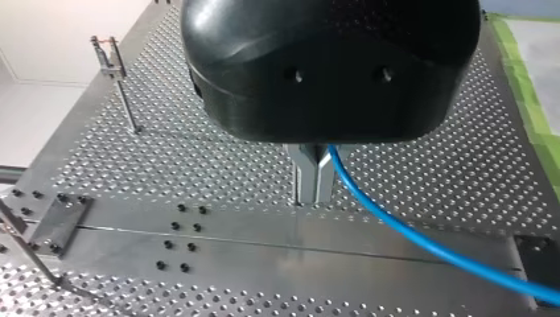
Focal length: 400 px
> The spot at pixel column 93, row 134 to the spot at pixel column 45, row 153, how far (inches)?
about 3.0 inches
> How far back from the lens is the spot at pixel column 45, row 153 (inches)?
about 25.2 inches
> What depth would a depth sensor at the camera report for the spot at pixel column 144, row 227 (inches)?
about 21.4 inches
